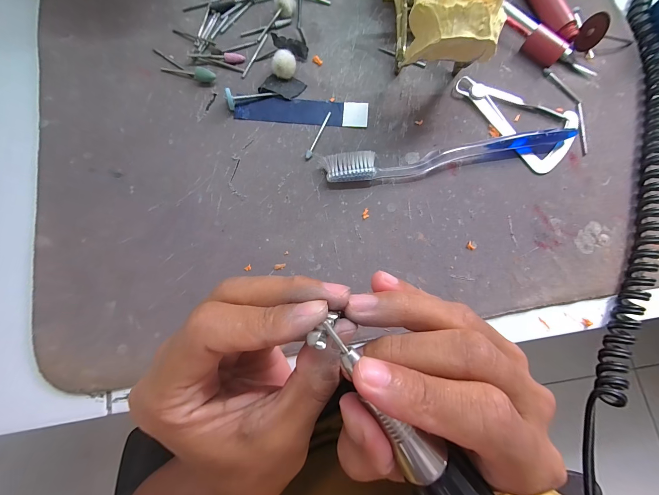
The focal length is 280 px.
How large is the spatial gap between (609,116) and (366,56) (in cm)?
20.2

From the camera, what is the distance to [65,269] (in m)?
0.188

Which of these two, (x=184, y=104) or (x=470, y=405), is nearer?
(x=470, y=405)

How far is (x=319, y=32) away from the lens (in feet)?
0.766

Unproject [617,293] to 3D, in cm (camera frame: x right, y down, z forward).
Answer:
(20.2, 3.2, 19.5)

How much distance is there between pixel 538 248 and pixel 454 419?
170 mm

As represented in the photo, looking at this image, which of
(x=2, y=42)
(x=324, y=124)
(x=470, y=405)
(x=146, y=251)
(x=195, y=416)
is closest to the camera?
(x=470, y=405)

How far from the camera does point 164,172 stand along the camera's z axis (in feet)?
0.682

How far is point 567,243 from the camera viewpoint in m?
0.202

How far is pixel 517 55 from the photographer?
0.234 m

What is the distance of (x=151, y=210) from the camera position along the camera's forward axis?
0.658 feet

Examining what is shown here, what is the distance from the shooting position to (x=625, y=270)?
198mm

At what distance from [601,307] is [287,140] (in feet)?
0.847

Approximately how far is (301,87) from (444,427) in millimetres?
235

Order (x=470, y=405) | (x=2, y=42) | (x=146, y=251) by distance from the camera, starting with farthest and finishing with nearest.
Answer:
1. (x=2, y=42)
2. (x=146, y=251)
3. (x=470, y=405)

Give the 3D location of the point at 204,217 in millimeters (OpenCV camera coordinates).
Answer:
(-91, -21, 200)

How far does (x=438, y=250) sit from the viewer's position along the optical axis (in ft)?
0.657

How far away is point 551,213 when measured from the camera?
8.16 inches

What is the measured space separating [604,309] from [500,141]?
14.0 centimetres

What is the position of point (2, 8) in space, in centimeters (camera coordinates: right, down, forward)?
(-28.0, -20.4, 23.7)

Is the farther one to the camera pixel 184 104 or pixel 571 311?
pixel 184 104

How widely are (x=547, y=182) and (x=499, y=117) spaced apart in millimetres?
62

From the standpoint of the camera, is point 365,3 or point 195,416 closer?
point 195,416
